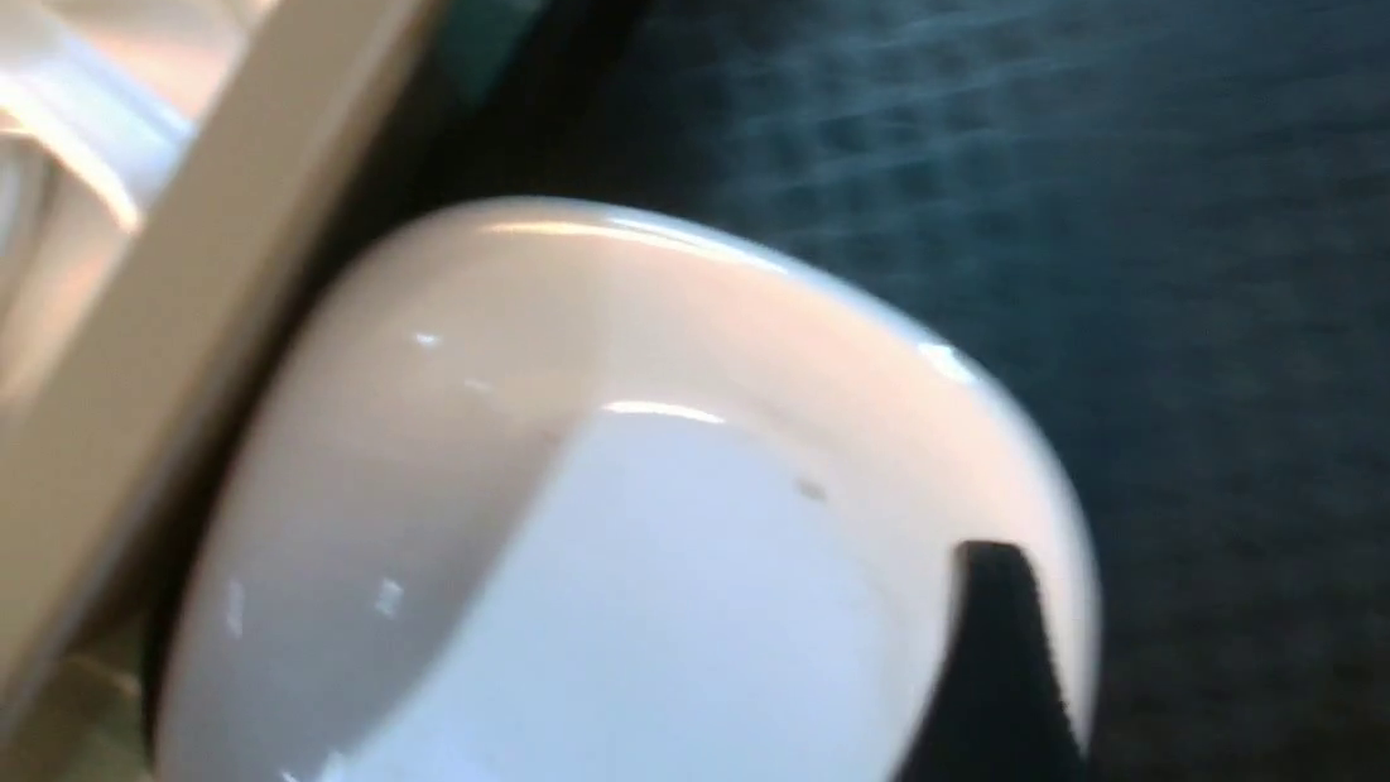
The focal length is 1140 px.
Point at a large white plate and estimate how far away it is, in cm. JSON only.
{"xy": [620, 474], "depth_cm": 17.7}
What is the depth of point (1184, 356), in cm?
17.8
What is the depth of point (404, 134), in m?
0.19
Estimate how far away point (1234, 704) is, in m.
0.17
